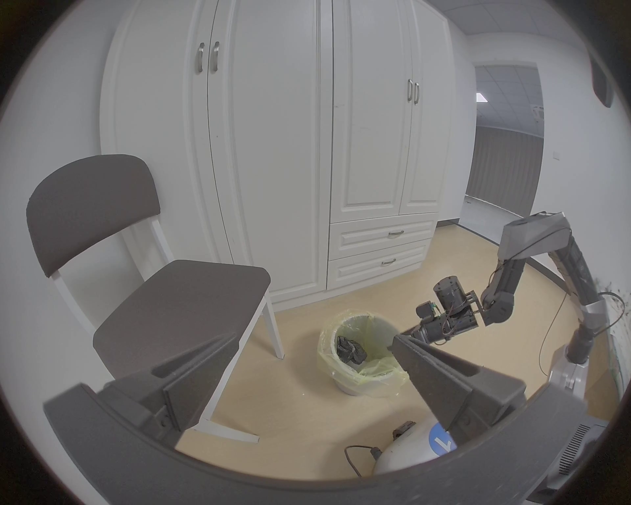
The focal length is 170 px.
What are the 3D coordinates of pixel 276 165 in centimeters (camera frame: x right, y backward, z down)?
(-12.6, -51.3, -28.7)

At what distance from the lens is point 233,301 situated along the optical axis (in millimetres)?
330

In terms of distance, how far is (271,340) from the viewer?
0.557 meters

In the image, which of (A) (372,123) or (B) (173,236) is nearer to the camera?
(B) (173,236)

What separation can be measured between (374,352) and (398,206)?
2.202 ft

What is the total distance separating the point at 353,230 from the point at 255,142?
527mm

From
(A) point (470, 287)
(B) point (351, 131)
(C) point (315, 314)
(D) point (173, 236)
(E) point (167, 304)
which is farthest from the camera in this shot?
(A) point (470, 287)

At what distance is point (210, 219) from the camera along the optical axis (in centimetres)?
51.5

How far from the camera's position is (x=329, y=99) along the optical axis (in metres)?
0.452

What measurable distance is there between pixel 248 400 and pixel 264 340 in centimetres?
27.2

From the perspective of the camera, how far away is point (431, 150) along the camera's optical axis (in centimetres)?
69.3

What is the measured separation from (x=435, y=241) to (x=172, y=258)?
2.107 metres

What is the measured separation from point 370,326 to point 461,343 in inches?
22.59

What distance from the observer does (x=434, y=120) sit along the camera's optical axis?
0.612 metres

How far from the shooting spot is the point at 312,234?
69.1 cm

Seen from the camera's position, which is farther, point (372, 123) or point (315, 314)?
point (315, 314)

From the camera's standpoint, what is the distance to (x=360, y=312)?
55.0cm

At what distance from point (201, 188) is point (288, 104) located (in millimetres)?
381

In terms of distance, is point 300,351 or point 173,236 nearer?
point 173,236

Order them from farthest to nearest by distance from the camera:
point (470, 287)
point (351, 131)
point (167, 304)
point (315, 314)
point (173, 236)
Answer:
point (470, 287) > point (315, 314) > point (351, 131) > point (173, 236) > point (167, 304)

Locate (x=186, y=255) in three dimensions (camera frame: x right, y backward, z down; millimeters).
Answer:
(-472, -534, 8)

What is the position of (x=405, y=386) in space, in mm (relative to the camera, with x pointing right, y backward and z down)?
(346, -502, 513)

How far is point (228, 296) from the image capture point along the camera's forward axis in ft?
1.116
